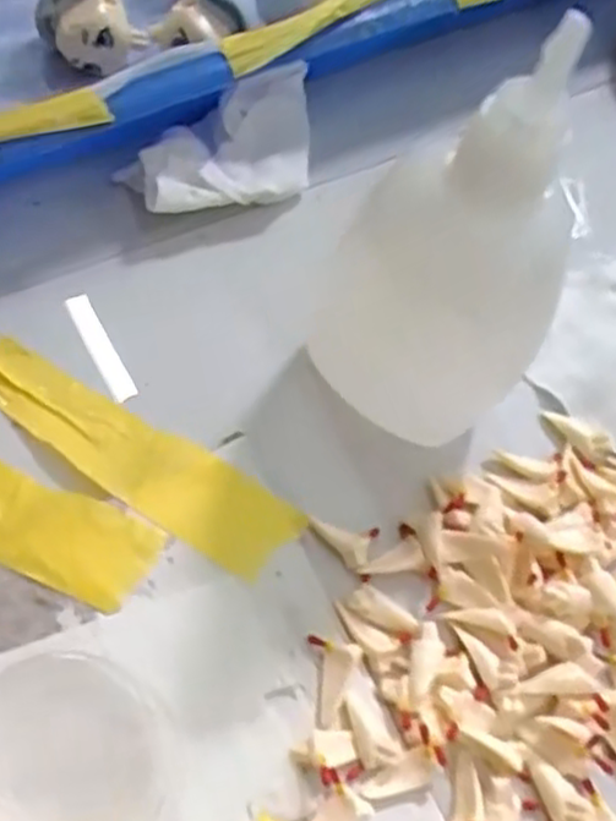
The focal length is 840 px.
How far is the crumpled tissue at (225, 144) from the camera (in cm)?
21.4
